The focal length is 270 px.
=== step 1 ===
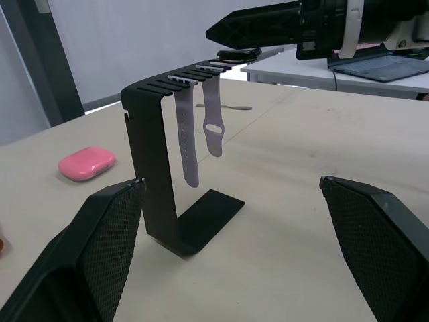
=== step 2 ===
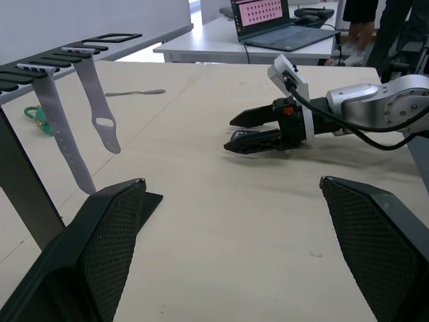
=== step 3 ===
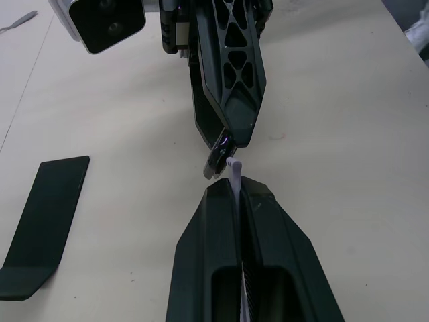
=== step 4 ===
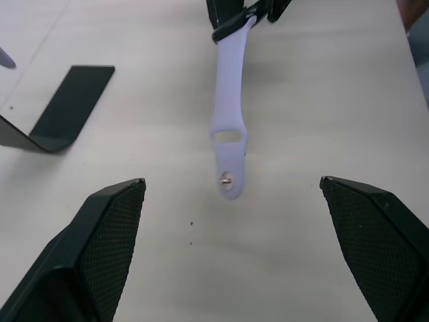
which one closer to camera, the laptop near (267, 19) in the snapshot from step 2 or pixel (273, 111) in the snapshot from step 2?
Of the laptop near (267, 19) in the snapshot from step 2 and pixel (273, 111) in the snapshot from step 2, nearest the camera position is pixel (273, 111) in the snapshot from step 2.
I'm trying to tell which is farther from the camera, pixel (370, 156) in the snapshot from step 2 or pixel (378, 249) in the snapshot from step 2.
Of pixel (370, 156) in the snapshot from step 2 and pixel (378, 249) in the snapshot from step 2, the more distant from the viewpoint is pixel (370, 156) in the snapshot from step 2.
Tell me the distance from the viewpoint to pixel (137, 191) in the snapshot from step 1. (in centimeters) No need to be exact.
Relative to the camera, pixel (137, 191) in the snapshot from step 1 sits at a depth of 9 cm.
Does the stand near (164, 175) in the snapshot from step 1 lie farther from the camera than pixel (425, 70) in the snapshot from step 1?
No.
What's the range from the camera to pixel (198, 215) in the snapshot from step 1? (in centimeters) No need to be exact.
The camera sees pixel (198, 215) in the snapshot from step 1 at a depth of 33 cm.
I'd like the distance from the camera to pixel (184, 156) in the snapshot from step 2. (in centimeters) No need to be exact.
Seen from the camera, pixel (184, 156) in the snapshot from step 2 lies at a depth of 38 cm.
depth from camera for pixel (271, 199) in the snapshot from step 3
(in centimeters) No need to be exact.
The distance between the lens and pixel (271, 199) in the snapshot from step 3 is 8 cm.
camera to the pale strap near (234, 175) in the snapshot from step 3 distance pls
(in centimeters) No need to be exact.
The range from the camera to the pale strap near (234, 175) in the snapshot from step 3 is 9 cm.
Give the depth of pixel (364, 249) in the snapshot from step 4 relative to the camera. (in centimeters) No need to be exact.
The distance from the camera to pixel (364, 249) in the snapshot from step 4 is 8 cm.
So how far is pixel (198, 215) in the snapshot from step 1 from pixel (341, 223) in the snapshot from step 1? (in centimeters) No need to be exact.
The real-world distance between pixel (198, 215) in the snapshot from step 1 and pixel (341, 223) in the snapshot from step 1 is approximately 25 cm.
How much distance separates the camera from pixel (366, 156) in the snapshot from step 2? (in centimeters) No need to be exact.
Pixel (366, 156) in the snapshot from step 2 has a depth from the camera of 35 cm.
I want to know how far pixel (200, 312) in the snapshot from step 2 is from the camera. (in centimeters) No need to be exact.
The distance from the camera to pixel (200, 312) in the snapshot from step 2 is 21 cm.
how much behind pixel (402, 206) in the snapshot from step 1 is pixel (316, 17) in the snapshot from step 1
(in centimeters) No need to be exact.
Measured from the camera, pixel (316, 17) in the snapshot from step 1 sits behind pixel (402, 206) in the snapshot from step 1 by 14 cm.
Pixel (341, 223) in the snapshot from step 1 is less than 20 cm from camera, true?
Yes.
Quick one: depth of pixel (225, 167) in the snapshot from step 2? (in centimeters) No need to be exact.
From the lens, pixel (225, 167) in the snapshot from step 2 is about 35 cm away.
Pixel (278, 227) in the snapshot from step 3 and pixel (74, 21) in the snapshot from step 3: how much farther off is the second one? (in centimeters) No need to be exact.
From the viewpoint, pixel (74, 21) in the snapshot from step 3 is farther than pixel (278, 227) in the snapshot from step 3 by approximately 6 cm.
